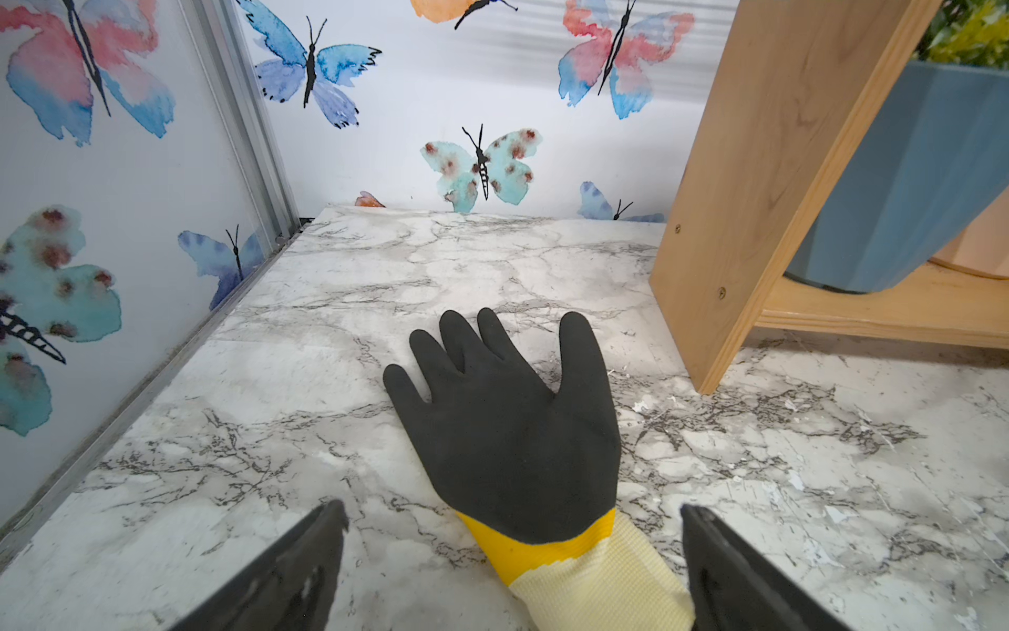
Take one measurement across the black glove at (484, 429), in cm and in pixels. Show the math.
Real span ≈ 12.0 cm
Edge pixels: (413, 444), (612, 404)
Span in the image = √((612 − 413)² + (444 − 404)²) = 203 px
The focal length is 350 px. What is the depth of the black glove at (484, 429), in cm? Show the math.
Distance from the camera = focal length × real span ÷ span in the image = 350 × 12.0 ÷ 203 = 20.7 cm
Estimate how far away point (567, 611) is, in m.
0.152
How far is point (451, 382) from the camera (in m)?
0.239
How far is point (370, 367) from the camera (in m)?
0.270
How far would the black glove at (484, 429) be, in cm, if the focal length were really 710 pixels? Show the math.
Distance from the camera = focal length × real span ÷ span in the image = 710 × 12.0 ÷ 203 = 42.0 cm
